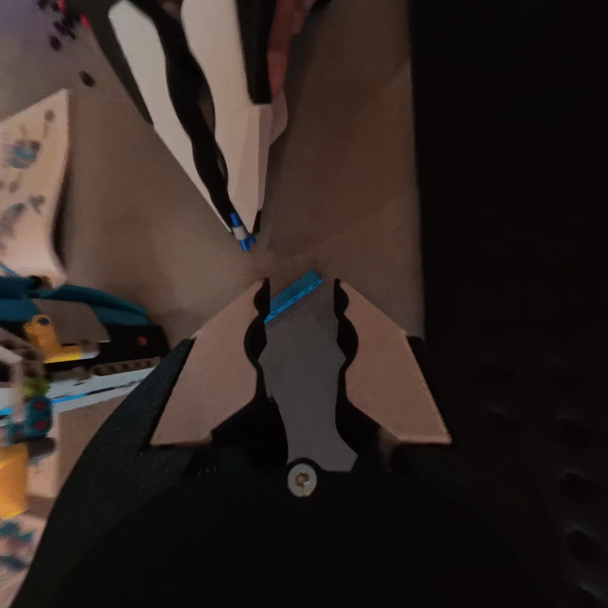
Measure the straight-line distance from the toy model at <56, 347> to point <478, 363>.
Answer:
Around 7.7 in.
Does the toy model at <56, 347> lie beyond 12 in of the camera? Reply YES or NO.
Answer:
NO
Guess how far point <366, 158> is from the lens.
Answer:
6.5 in, roughly.
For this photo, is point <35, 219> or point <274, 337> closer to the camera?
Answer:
The closer one is point <274, 337>.
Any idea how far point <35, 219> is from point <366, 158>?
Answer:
Best guess: 11.3 in.
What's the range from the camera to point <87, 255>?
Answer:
Looks like 9.2 in.
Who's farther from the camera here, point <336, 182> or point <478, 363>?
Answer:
Point <336, 182>, I'd say.
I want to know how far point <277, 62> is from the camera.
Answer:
Roughly 4.8 in from the viewpoint.
